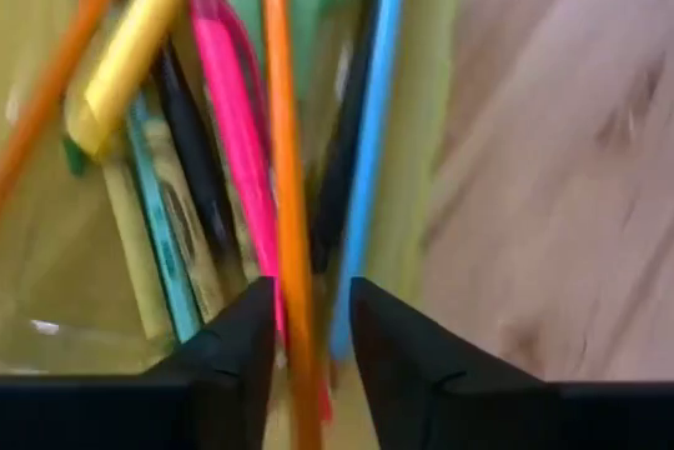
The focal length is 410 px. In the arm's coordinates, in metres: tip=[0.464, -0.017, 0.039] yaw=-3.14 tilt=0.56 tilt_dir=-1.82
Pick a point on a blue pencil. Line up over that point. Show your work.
Blue pencil: pixel (382, 60)
Where the gripper would land: (318, 298)
Error right in the image ≈ 0.020 m
Error up in the image ≈ 0.072 m
Image right, in the arm's axes = (cos(yaw), sin(yaw)) = (cos(-3.14), sin(-3.14)) = (-1.000, -0.002)
Image up, in the arm's axes = (-sin(yaw), cos(yaw)) = (0.002, -1.000)
Move = error right × image right + error up × image up = 0.020 × (-1.000, -0.002) + 0.072 × (0.002, -1.000) = (-0.020, -0.072) m
Goal = tip + move = (0.464, -0.017) + (-0.020, -0.072) = (0.444, -0.089) m
Length of the move = √((-0.020)² + (-0.072)²) = 0.075 m
Lined up to begin with (within 0.02 m)? 0.075 ≥ 0.02, so no
